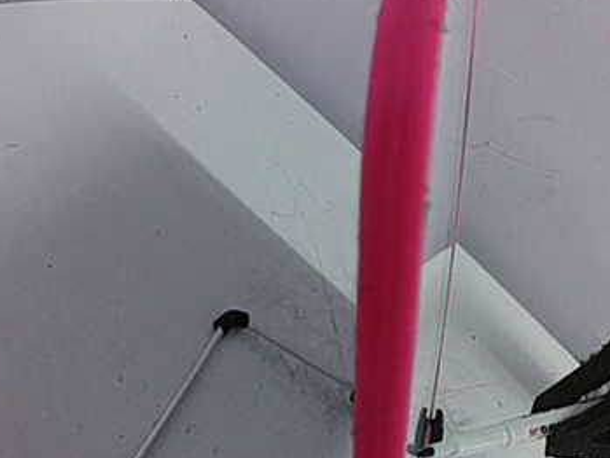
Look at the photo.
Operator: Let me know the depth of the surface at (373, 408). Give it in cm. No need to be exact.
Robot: 7 centimeters from the camera.
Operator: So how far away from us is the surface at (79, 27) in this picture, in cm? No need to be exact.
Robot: Looks like 52 centimeters.
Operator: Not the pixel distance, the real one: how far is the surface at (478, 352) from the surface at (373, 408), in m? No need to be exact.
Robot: Best guess: 0.51 meters.
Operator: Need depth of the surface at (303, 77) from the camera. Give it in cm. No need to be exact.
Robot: Approximately 74 centimeters.
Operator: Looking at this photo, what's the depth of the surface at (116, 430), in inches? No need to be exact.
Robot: 11 inches from the camera.
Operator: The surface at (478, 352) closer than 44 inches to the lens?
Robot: Yep.
